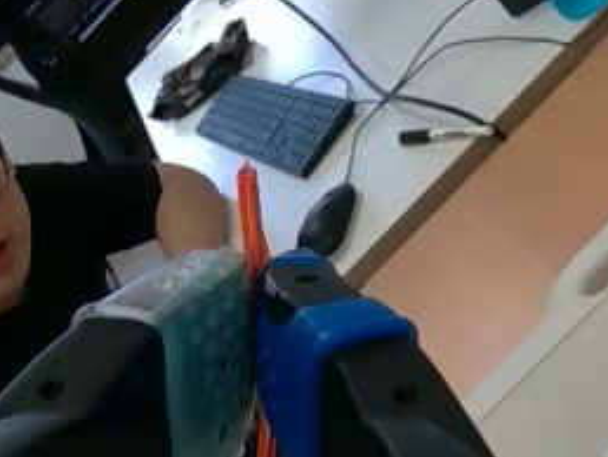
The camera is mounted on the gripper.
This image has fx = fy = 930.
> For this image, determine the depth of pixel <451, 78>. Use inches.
41.3
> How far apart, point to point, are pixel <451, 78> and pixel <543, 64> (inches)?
5.4
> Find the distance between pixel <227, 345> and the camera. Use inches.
4.7
